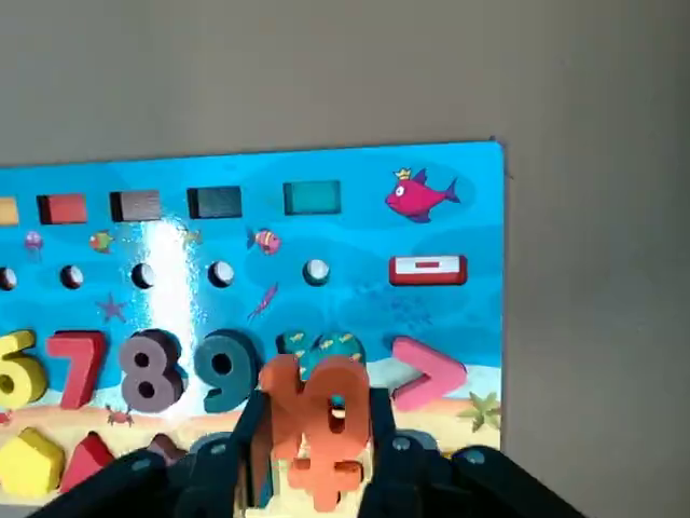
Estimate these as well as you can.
Prompt: Which is closer: the surface at (383,495), the surface at (392,394)? Reply in plain English.
Response: Looks like the surface at (383,495).

Prompt: How far apart, point to point, are the surface at (277,104) and the surface at (554,31)? [cm] Reply in plain English.
Response: Just about 12 cm.

Prompt: Which object lies further away from the lens, the surface at (554,31) or the surface at (302,486)? Reply in plain English.
Response: The surface at (302,486) is farther.

Prompt: Range to the surface at (277,104)? [cm] Reply in plain English.
Response: About 18 cm from the camera.

Prompt: the depth at the surface at (651,144)? [cm] Reply in plain English.
Response: Estimated at 17 cm.

